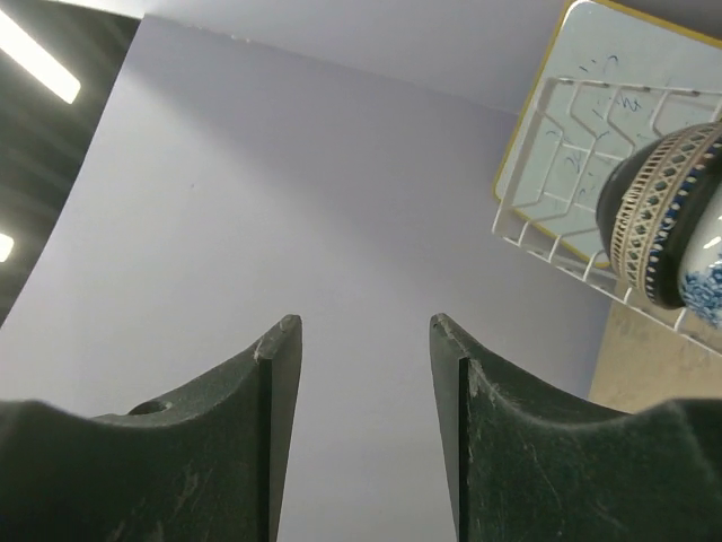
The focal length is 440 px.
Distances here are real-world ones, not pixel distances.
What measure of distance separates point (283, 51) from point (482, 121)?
0.380 metres

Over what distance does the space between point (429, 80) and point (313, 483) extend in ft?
2.201

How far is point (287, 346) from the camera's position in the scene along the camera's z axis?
0.117 metres

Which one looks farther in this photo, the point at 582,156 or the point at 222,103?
the point at 222,103

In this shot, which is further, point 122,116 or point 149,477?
point 122,116

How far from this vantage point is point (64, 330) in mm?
749

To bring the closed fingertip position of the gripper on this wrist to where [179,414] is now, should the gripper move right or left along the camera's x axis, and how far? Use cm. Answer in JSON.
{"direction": "left", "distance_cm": 2.8}

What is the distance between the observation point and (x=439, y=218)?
0.722m

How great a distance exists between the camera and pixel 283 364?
0.375 feet

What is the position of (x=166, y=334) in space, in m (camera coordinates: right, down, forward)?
(-0.335, 0.095, 0.729)

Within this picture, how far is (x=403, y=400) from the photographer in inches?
26.21

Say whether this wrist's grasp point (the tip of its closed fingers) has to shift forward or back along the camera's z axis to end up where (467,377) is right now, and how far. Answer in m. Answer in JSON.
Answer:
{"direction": "back", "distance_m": 0.057}

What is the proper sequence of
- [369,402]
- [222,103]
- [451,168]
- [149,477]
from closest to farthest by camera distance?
[149,477] → [369,402] → [451,168] → [222,103]

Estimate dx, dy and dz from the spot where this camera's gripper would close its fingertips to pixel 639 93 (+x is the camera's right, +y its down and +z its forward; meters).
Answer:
(0.315, -0.229, 0.358)

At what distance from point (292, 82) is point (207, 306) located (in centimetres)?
42.1

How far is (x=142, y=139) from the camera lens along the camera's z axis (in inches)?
31.85

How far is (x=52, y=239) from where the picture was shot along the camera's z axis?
78.9cm

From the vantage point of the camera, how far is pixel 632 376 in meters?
0.509

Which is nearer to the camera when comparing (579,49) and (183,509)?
(183,509)

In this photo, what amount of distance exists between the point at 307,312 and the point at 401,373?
0.176 metres

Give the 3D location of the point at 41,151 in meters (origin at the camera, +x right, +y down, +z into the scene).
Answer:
(-1.483, -0.566, 1.981)

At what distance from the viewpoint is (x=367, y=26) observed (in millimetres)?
671

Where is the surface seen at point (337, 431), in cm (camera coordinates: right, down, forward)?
(-4.6, 23.3, 66.7)

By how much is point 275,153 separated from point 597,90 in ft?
1.645

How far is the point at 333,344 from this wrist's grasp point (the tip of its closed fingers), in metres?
0.556

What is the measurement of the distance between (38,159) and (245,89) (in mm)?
1747

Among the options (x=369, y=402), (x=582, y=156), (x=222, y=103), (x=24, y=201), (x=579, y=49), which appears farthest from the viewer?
(x=24, y=201)
